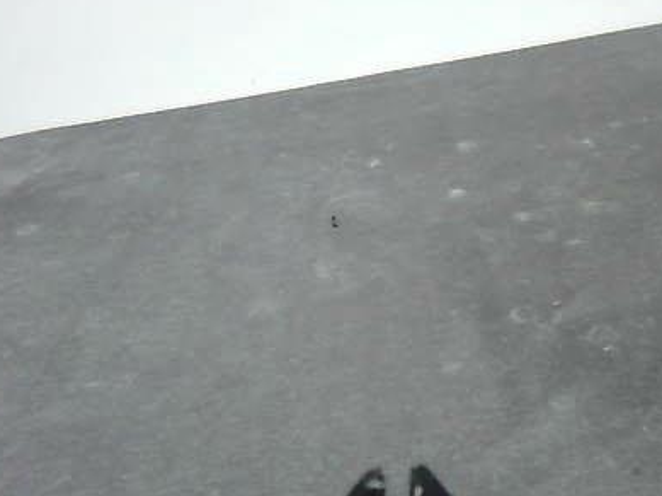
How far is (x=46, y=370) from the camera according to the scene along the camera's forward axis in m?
0.39

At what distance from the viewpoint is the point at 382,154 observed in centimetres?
55.4

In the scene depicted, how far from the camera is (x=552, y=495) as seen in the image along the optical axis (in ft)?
0.86

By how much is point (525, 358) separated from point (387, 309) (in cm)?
8.1

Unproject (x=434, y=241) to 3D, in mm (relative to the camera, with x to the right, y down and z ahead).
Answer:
(58, -4, 433)

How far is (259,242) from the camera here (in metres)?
0.47

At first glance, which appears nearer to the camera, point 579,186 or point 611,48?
point 579,186

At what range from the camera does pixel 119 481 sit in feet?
1.03

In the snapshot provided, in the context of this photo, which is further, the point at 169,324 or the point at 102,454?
the point at 169,324

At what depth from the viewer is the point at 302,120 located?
64.9 centimetres

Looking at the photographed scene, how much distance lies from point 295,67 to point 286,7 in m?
0.05

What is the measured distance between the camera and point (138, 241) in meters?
0.50

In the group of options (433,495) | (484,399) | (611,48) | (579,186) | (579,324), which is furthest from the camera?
(611,48)

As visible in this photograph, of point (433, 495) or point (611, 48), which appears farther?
point (611, 48)

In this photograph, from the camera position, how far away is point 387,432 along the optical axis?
12.09 inches

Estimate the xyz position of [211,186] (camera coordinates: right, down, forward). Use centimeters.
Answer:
(-8.4, -4.3, 56.1)

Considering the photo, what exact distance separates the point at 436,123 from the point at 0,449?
37.6cm

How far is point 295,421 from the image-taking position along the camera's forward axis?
0.32 metres

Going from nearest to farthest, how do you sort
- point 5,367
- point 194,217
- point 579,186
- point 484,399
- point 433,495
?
point 433,495 → point 484,399 → point 5,367 → point 579,186 → point 194,217

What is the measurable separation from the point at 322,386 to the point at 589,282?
14.1 cm

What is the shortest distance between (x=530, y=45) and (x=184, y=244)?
39.3 cm

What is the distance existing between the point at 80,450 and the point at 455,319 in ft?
0.58

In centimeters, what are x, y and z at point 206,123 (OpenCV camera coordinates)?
(-10.5, -10.5, 68.5)
